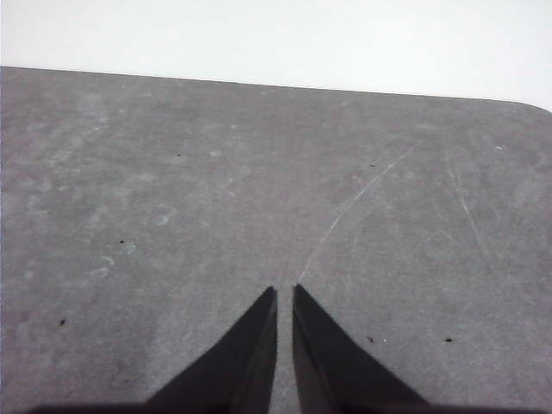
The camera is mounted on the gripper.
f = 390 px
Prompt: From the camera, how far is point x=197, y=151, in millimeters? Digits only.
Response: 455

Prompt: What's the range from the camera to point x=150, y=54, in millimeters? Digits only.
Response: 650

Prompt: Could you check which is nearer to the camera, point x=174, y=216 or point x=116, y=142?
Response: point x=174, y=216

